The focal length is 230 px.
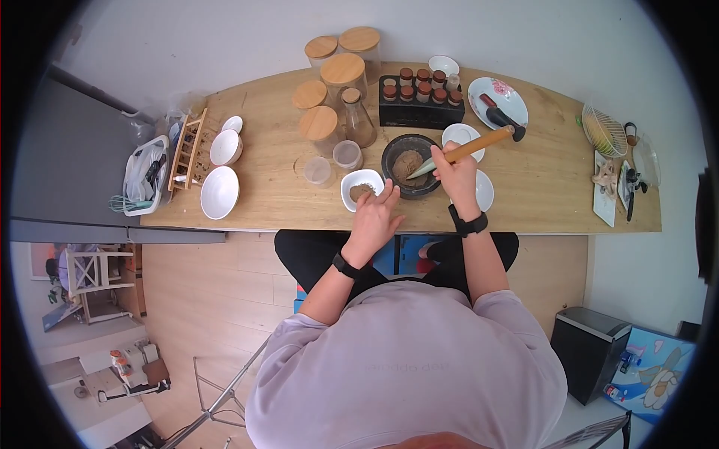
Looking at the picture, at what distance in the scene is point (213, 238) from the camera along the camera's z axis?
130.2 cm

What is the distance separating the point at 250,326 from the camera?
1344 millimetres

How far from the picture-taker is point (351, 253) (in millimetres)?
394

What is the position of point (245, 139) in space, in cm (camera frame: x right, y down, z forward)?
(-36.2, -26.8, 60.8)

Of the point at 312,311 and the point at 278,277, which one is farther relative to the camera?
the point at 278,277

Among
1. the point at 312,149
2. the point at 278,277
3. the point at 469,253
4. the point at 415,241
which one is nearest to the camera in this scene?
the point at 469,253

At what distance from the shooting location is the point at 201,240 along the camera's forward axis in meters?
1.291

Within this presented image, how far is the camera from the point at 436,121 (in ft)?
1.701

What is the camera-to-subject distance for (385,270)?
1095 millimetres

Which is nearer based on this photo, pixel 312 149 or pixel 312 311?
pixel 312 311

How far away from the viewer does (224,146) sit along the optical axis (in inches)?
22.91

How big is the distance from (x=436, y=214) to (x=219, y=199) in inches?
22.48

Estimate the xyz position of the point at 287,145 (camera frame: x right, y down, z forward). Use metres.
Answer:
(-0.211, -0.228, 0.595)

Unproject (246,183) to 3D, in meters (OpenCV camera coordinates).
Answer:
(-0.334, -0.122, 0.593)

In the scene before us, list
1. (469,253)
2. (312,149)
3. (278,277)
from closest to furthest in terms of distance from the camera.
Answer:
(469,253)
(312,149)
(278,277)

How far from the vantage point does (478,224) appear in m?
0.354

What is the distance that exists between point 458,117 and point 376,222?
35.3 cm

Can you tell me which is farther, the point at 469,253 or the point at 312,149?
the point at 312,149

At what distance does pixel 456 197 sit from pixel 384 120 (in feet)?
1.011

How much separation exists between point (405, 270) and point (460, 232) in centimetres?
75.5

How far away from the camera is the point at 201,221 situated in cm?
59.8

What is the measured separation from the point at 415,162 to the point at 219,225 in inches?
22.73

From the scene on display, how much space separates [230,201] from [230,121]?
294 mm
